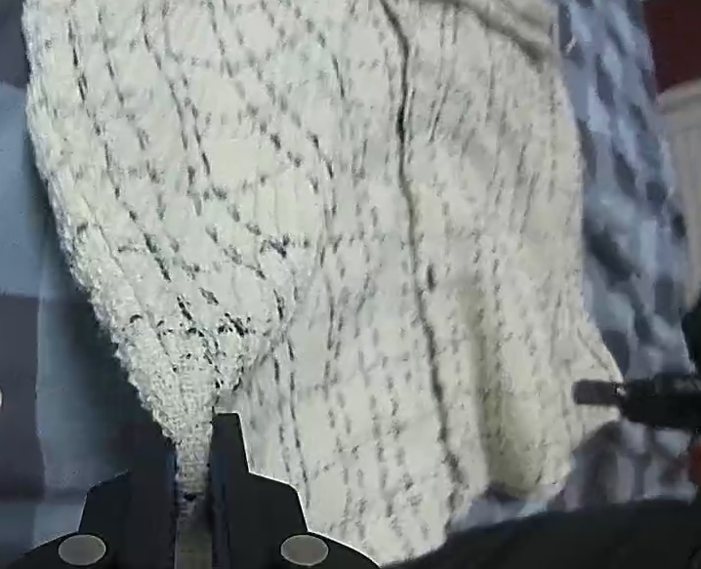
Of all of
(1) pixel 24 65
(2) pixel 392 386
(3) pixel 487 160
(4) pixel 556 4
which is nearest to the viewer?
(1) pixel 24 65

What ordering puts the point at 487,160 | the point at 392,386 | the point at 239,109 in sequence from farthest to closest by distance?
the point at 487,160 > the point at 392,386 > the point at 239,109

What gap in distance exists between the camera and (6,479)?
177mm

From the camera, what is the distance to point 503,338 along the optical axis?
1.269 ft

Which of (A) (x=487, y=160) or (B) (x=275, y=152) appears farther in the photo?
(A) (x=487, y=160)

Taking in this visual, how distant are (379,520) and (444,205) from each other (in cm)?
19.5

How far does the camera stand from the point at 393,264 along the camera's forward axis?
34.1cm

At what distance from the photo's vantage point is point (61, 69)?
0.194 meters

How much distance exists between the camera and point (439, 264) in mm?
371

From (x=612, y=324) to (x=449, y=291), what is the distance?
370 millimetres

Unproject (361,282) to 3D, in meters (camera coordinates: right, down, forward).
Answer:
(0.006, -0.001, 0.314)

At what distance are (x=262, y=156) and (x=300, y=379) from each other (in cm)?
10.3

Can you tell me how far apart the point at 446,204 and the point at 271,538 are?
32.1 cm

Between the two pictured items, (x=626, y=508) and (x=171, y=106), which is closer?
(x=171, y=106)

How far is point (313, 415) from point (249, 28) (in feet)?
0.620

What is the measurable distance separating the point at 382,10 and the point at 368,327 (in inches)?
8.05

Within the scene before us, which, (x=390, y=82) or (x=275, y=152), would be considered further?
(x=390, y=82)

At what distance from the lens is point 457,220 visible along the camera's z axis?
390 mm

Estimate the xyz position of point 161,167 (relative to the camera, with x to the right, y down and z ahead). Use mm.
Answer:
(-70, -44, 215)

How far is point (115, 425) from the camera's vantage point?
0.693ft

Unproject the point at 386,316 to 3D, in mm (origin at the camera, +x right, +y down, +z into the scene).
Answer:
(20, 18, 334)

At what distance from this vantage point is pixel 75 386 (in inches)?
8.01

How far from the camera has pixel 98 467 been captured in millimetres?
202
